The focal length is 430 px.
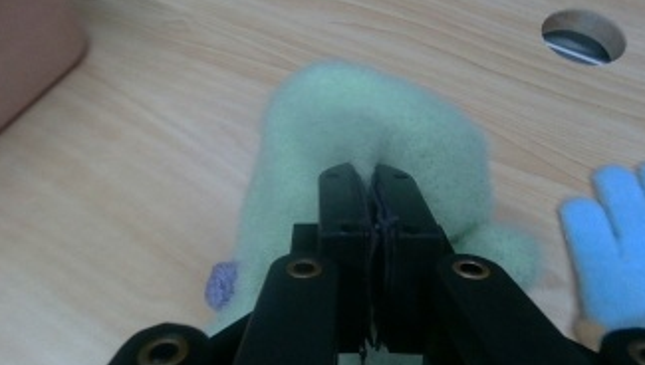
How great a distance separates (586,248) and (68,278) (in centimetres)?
24.4

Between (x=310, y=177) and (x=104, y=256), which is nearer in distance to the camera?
(x=310, y=177)

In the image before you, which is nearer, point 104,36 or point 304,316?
point 304,316

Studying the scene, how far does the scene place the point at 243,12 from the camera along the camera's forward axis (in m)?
0.29

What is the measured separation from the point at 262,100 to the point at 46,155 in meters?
0.13

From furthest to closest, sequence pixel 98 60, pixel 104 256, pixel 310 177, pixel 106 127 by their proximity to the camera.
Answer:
pixel 98 60 > pixel 106 127 > pixel 104 256 > pixel 310 177

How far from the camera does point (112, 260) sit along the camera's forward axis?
20.8 cm

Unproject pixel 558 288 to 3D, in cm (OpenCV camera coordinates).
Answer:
(10.7, 4.8, 19.4)

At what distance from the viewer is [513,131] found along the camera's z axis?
23.8 centimetres

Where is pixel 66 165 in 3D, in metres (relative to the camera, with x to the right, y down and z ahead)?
(-0.143, -0.009, 0.237)

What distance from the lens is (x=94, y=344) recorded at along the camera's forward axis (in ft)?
0.62

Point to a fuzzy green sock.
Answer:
[366,131]

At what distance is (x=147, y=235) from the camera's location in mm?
215

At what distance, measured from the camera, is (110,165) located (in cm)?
23.6

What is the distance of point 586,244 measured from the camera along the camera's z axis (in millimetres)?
199

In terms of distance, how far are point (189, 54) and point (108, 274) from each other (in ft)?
0.48

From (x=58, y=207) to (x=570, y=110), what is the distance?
0.937 ft

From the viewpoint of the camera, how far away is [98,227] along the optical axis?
8.58 inches
